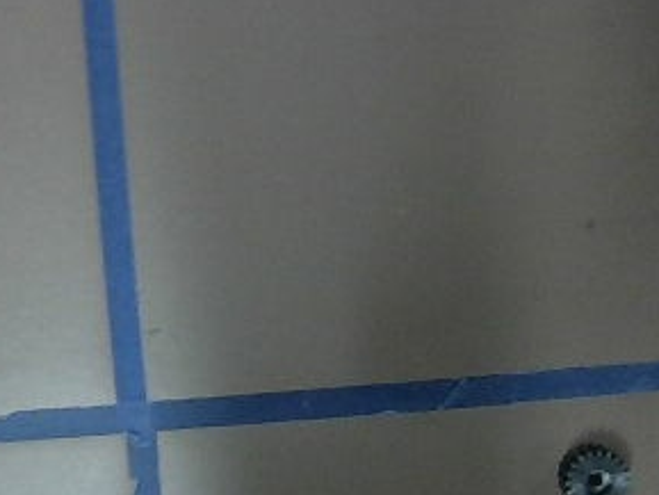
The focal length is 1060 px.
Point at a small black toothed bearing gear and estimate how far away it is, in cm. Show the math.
Location: (596, 477)
Edges: (559, 477), (630, 477)
Span in pixels = 630 − 559 = 71 px
True span ≈ 2.4 cm
Distance from the camera = focal length × true span ÷ span in pixels = 1060 × 2.4 ÷ 71 = 35.8 cm
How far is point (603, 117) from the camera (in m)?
0.33
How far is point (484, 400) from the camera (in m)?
0.35
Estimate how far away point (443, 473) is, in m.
0.35
